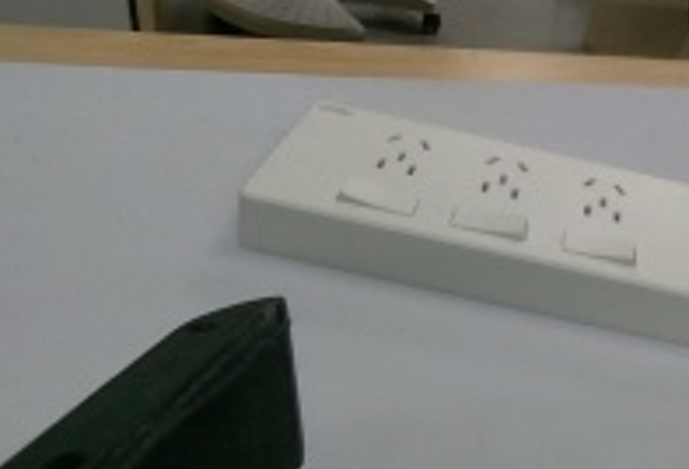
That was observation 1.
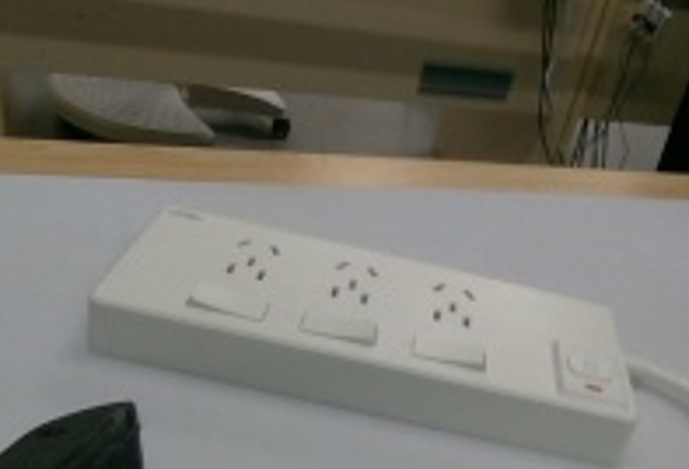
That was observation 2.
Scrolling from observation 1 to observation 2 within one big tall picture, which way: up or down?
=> Up
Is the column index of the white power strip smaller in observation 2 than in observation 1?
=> Yes
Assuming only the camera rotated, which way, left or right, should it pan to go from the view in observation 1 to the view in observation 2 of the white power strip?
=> Right
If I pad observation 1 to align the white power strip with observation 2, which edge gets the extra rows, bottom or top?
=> Top
